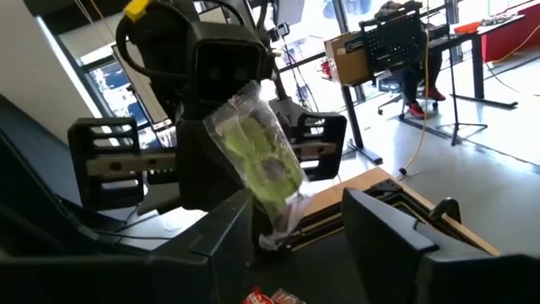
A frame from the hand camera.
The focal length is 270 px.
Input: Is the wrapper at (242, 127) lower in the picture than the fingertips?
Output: no
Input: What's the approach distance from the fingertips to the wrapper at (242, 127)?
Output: 2.8 cm
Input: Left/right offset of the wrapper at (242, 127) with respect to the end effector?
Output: 2.6 cm left
